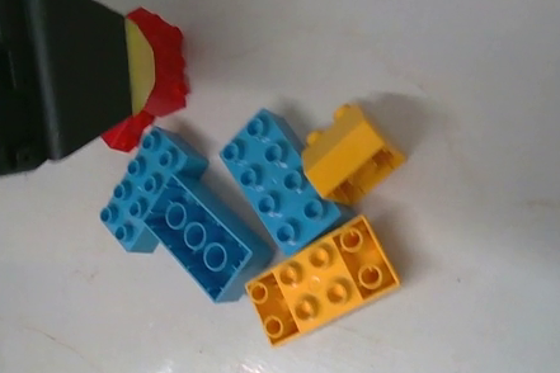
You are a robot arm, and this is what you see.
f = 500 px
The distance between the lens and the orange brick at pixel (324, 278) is 20.6 cm.
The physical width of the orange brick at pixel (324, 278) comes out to 3.1 cm.
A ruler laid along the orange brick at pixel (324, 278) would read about 6.0 cm.
